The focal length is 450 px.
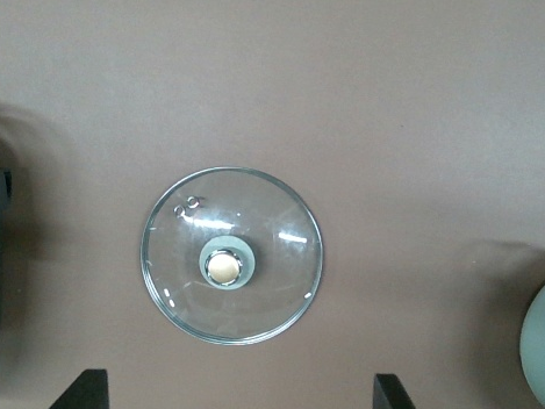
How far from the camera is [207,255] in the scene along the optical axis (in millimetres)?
553

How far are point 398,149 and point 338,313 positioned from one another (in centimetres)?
22.8

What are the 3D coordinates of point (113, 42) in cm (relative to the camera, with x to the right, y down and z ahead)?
(-20.0, -20.3, 57.3)

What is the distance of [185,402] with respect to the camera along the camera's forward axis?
0.619 m

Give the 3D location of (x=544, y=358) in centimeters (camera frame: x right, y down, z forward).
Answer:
(32.1, 18.1, 51.9)

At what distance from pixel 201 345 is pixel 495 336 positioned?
15.68 inches

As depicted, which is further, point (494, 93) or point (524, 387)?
point (524, 387)

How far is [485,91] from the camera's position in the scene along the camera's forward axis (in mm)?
564

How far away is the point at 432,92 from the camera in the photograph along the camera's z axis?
56.6 cm

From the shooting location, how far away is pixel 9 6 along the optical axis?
0.572 m

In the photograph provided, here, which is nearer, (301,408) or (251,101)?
(251,101)

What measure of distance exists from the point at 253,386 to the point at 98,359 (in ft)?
0.727

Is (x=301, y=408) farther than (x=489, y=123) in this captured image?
Yes

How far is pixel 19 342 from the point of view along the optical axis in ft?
2.028

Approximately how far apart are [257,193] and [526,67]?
36.7cm

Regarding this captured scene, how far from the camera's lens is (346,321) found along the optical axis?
600 millimetres

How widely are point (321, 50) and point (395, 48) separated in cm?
9.1

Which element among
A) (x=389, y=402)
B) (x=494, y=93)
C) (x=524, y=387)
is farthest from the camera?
(x=524, y=387)

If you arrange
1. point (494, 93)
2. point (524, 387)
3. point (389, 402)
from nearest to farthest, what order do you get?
1. point (389, 402)
2. point (494, 93)
3. point (524, 387)

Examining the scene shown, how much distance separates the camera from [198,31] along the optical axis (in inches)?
22.39

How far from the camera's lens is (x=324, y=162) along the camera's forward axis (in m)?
0.580

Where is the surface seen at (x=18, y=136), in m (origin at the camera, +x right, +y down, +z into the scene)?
(-0.333, -0.089, 0.588)

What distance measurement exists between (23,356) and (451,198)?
24.56 inches
